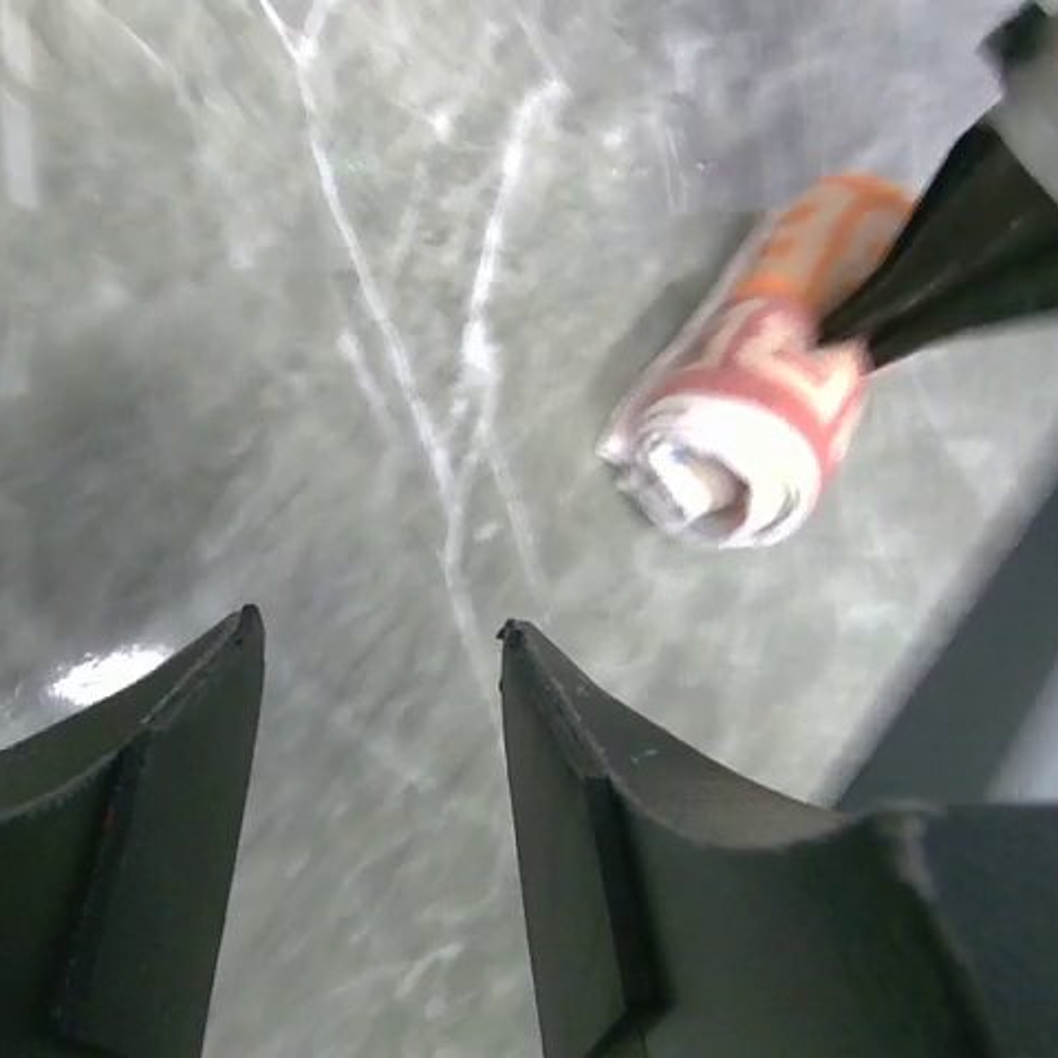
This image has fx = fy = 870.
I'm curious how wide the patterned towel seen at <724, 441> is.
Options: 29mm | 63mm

63mm

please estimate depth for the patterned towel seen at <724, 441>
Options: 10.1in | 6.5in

10.1in

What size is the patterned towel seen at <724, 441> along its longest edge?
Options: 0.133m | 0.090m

0.133m

